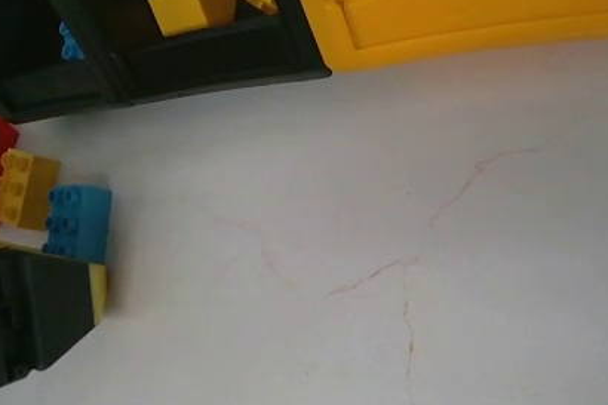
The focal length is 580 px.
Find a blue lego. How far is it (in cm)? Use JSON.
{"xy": [79, 217], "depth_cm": 33.2}
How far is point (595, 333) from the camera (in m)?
0.20
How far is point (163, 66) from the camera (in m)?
0.27
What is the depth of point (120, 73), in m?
0.28
